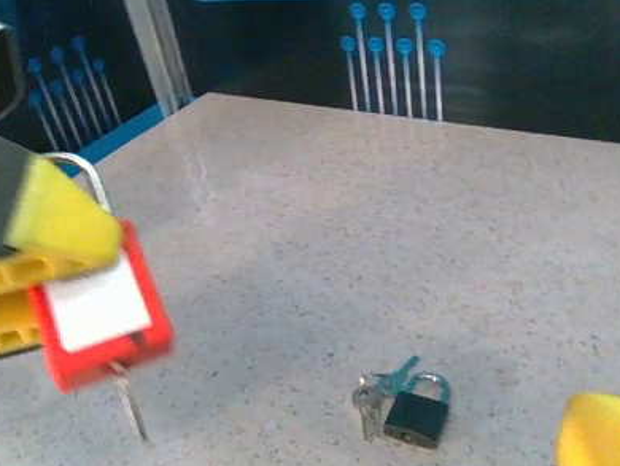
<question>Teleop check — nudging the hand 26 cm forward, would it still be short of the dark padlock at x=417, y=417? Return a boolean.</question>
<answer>false</answer>
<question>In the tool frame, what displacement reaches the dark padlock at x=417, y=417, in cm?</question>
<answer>right by 10.7 cm; down by 21.0 cm; forward by 20.7 cm</answer>
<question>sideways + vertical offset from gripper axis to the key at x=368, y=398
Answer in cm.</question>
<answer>right by 8.4 cm; down by 22.1 cm</answer>
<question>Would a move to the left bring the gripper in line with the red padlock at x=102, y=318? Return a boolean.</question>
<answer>true</answer>
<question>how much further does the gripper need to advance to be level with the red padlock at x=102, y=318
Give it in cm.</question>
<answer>roughly 8.7 cm</answer>
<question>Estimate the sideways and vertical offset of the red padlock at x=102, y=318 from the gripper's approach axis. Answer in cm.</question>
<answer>left by 4.2 cm; down by 4.6 cm</answer>
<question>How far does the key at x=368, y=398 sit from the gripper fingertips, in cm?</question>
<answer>roughly 33.3 cm</answer>
